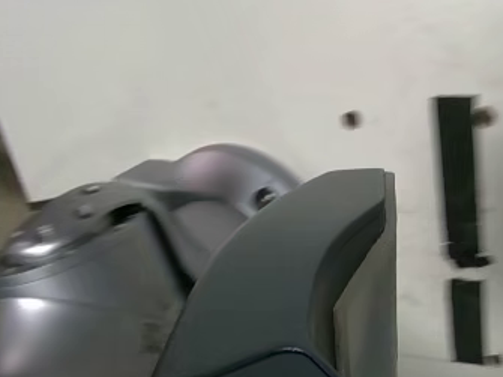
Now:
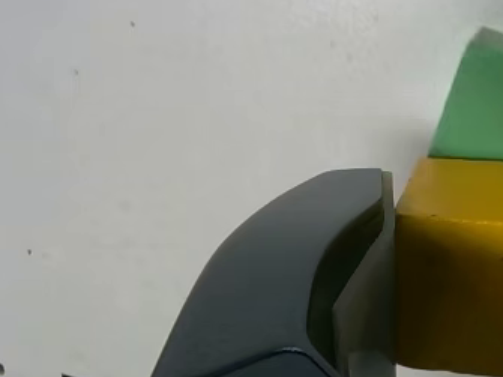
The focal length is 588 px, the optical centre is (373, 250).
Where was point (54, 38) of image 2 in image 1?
out of view
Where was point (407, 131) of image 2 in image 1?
out of view
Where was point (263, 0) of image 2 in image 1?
out of view
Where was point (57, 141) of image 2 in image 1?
out of view
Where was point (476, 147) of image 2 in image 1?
out of view
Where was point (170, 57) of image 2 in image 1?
out of view
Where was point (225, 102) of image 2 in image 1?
out of view
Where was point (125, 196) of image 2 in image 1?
out of view
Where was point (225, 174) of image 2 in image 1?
out of view
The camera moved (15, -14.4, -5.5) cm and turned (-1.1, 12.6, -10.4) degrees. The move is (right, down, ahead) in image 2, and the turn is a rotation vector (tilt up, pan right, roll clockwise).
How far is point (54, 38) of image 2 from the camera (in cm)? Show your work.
In image 1: out of view, so can't triangulate
Depth by eye ≈ 22.2 cm
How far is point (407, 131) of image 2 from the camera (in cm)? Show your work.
In image 1: out of view, so can't triangulate
Depth by eye ≈ 20.3 cm
